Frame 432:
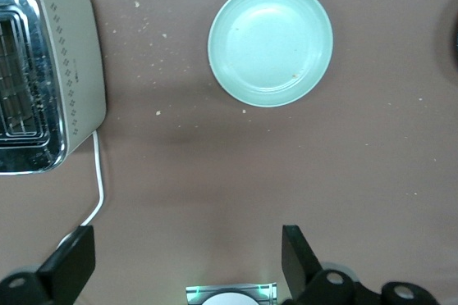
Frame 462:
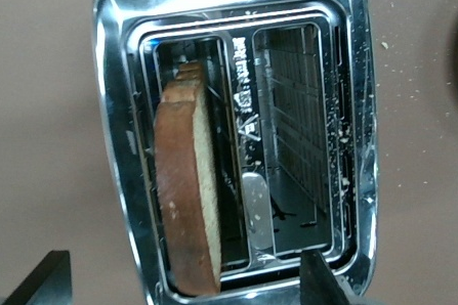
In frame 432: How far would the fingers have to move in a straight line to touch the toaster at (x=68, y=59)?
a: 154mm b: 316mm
b: 316mm
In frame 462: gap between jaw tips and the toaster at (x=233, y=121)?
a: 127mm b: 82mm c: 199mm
b: 82mm
